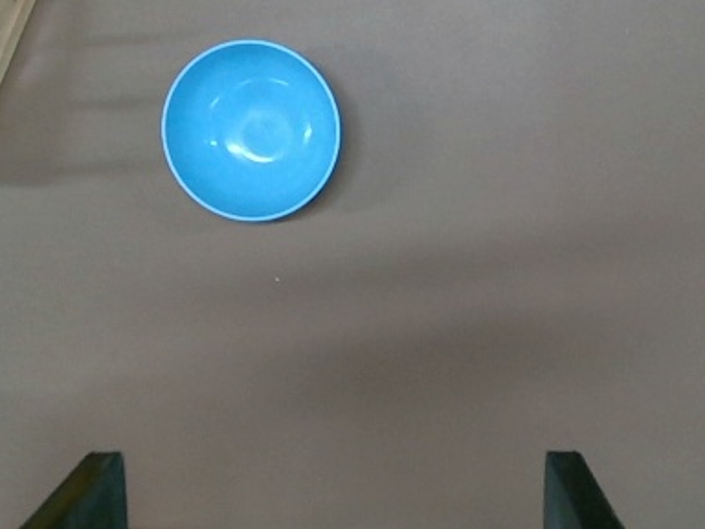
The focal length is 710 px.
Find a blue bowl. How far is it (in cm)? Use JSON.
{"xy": [252, 116], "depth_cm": 56.7}
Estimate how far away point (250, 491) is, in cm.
62.0
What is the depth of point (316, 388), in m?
0.604
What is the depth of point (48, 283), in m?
0.606
